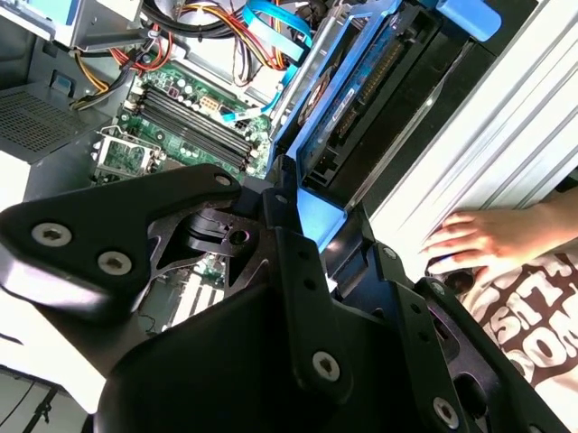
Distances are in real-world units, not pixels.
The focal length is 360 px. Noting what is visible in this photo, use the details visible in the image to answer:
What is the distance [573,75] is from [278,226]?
1.526ft

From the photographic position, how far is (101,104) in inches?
16.29

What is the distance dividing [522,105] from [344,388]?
1.523 feet

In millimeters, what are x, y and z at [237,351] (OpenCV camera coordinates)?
(-10, 26, 68)

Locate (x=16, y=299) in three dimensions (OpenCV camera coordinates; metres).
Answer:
(-0.048, 0.015, 0.062)

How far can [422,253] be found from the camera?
49.8 cm

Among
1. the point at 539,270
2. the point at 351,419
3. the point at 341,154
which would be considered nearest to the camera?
the point at 351,419

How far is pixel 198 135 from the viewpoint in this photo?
1.353 ft

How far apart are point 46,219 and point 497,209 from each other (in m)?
0.52

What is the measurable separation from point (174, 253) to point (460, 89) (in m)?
0.22

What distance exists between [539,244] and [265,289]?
486 millimetres

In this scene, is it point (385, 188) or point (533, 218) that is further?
point (533, 218)

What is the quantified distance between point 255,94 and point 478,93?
25.6 cm

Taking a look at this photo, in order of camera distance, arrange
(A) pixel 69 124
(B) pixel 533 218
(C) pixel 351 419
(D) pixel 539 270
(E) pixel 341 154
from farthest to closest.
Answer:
(D) pixel 539 270, (B) pixel 533 218, (A) pixel 69 124, (E) pixel 341 154, (C) pixel 351 419

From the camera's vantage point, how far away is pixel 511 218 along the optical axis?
17.97 inches

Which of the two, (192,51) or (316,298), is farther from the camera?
(192,51)

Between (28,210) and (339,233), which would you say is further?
(339,233)

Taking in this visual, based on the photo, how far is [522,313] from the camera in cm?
68.4

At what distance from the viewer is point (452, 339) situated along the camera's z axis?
0.11m

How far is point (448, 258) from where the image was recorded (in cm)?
46.4

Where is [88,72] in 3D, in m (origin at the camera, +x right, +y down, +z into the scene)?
(-0.191, -0.136, 0.339)

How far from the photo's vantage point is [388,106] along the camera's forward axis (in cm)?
13.2

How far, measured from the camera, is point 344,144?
138 millimetres
